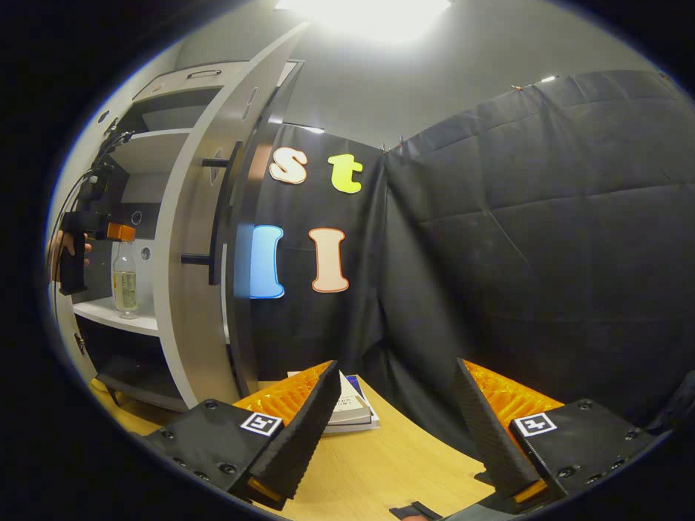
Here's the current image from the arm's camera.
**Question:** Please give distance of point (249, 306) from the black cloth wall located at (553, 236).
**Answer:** 918 mm

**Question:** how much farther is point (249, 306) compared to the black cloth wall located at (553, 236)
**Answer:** 227 mm

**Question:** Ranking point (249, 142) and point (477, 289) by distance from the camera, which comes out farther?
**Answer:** Point (477, 289)

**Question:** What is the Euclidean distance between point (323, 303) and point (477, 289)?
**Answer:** 593 mm

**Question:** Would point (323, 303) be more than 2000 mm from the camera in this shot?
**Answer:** No

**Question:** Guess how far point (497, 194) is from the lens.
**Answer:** 616 mm

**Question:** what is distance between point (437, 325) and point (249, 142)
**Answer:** 863 mm

